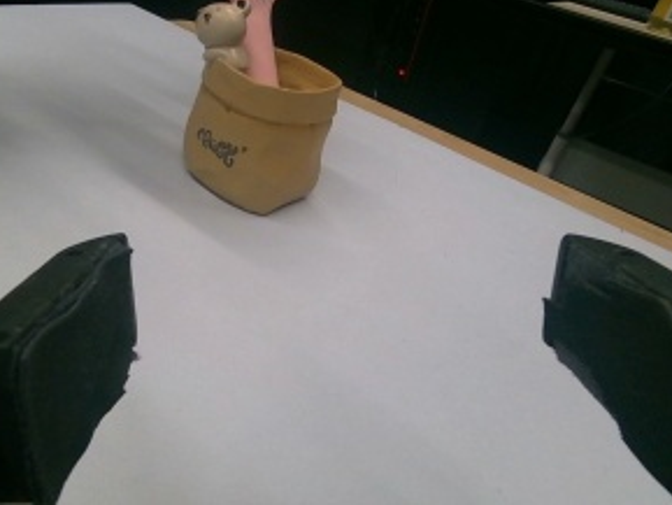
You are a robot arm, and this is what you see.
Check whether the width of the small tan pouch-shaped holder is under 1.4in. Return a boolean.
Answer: false
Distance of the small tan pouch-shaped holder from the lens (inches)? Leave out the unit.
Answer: 10.5
